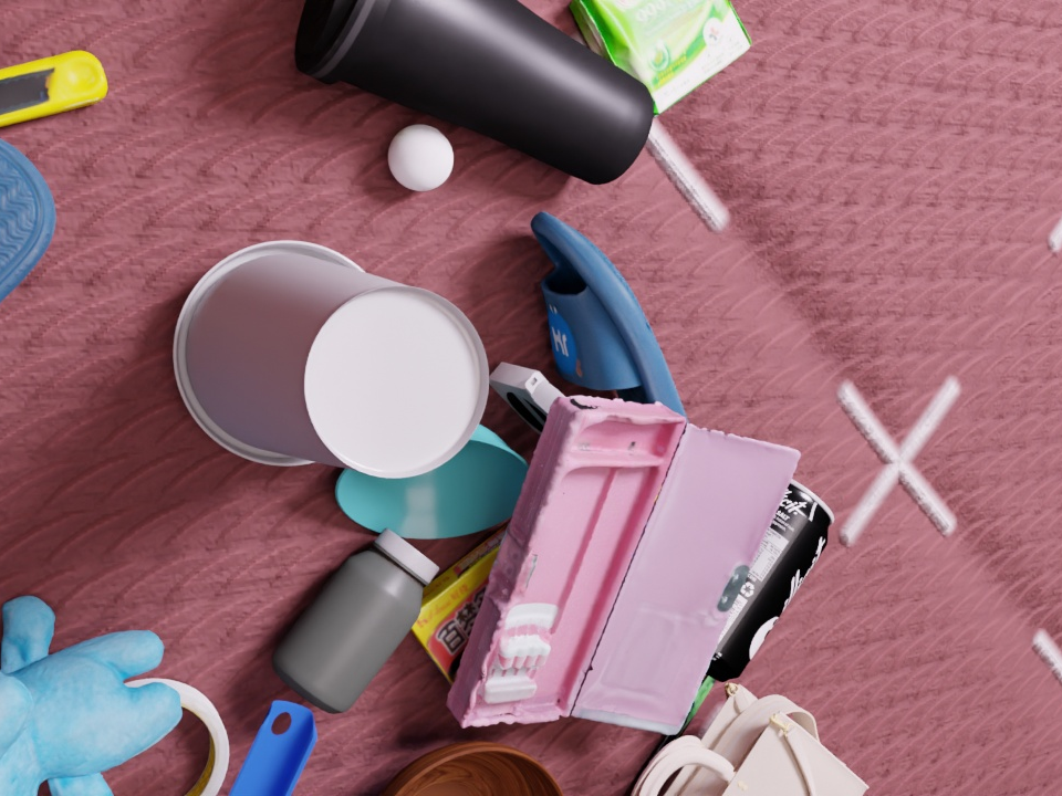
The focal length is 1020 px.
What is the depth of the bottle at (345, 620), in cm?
63.1
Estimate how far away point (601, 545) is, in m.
0.634
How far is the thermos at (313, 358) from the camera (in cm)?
52.3
